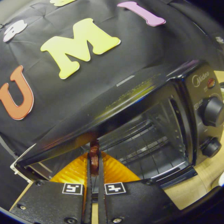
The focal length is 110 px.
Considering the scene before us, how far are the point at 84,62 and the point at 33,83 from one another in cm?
29.7

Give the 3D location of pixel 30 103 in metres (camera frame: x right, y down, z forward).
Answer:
(-0.433, -0.047, 0.475)

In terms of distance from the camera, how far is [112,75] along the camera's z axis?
46.2cm

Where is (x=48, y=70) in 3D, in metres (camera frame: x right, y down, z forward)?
(-0.308, -0.241, 0.446)

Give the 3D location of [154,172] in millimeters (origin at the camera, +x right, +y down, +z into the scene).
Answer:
(94, 140, 182)

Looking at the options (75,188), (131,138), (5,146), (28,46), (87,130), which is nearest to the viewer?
(75,188)

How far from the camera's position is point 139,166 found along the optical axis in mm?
223

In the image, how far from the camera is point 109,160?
0.385 feet

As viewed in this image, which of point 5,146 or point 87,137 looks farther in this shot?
point 5,146

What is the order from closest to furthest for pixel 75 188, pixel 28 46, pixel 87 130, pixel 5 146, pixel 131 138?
pixel 75 188 < pixel 87 130 < pixel 131 138 < pixel 28 46 < pixel 5 146

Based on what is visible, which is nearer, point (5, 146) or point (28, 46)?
point (28, 46)

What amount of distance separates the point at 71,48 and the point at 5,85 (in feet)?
1.650

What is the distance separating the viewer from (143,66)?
1.473 feet

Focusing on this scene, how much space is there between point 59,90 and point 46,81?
9.0cm

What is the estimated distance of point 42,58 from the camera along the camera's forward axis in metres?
0.427

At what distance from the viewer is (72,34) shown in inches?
15.97

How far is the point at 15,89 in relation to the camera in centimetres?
44.5

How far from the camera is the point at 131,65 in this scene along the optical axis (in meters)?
0.450

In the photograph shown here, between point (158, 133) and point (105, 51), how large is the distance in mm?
441

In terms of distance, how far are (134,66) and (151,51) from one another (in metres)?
0.134

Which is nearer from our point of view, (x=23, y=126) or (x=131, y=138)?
(x=131, y=138)

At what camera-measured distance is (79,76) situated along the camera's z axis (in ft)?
1.515

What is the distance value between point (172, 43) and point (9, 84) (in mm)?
986
